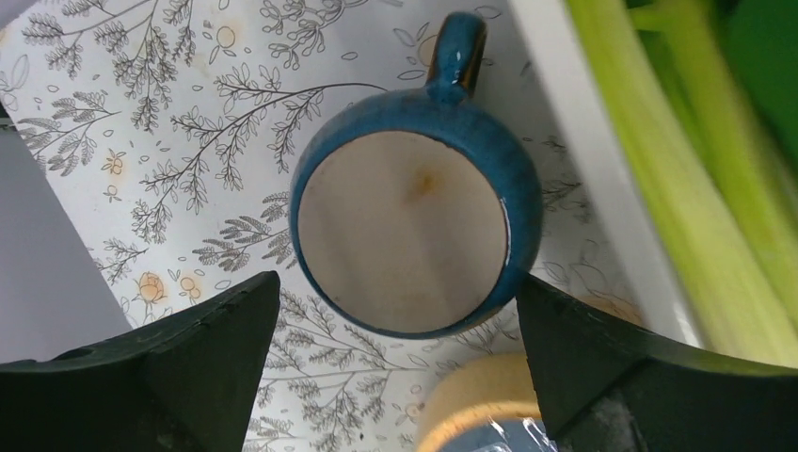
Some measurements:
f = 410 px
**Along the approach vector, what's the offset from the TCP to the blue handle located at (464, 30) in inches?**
1.5 inches

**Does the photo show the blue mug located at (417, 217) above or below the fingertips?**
above

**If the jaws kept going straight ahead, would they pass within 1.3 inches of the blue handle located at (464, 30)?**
nope

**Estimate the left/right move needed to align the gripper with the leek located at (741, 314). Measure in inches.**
right: 4.3 inches

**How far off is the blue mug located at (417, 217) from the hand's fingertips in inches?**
1.6 inches

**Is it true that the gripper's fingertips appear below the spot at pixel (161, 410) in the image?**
nope

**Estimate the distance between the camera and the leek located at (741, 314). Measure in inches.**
5.0 inches

